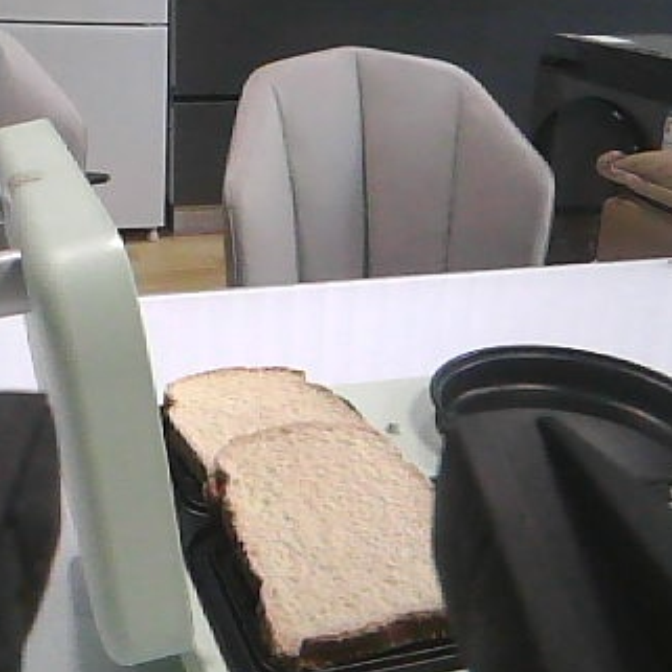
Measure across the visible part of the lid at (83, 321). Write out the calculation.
Physical span ~ 23.0 cm
Edge pixels: (43, 122), (152, 657)
Span in pixels = sqrt((152 - 43)**2 + (657 - 122)**2) = 546 px
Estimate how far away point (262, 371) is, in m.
0.640
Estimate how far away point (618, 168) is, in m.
1.928
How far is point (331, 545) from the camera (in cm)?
45.3
